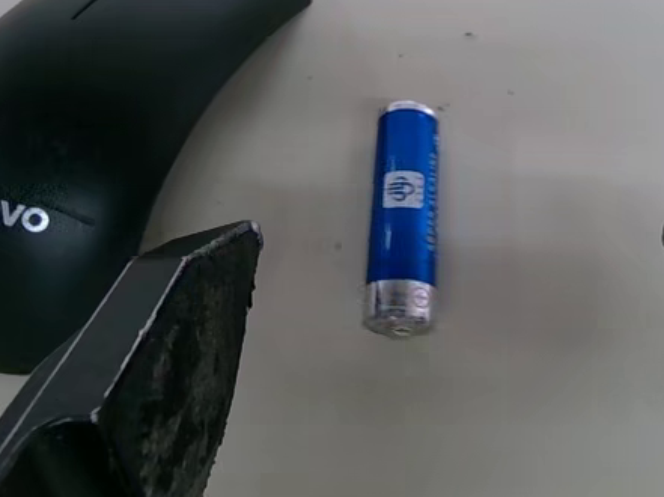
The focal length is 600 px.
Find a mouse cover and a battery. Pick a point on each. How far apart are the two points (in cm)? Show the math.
Mouse cover: pixel (67, 133), depth ≈ 11.1 cm
Battery: pixel (405, 217), depth ≈ 12.1 cm
Gap across the image ≈ 6.5 cm
Depth gap = 12.1 − 11.1 = 1.0 cm
Straight-line distance = √(gap across the image² + depth gap²) = √(6.5² + 1.0²) = 6.6 cm
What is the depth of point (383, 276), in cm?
11.6
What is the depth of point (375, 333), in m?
0.113
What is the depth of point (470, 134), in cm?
13.4
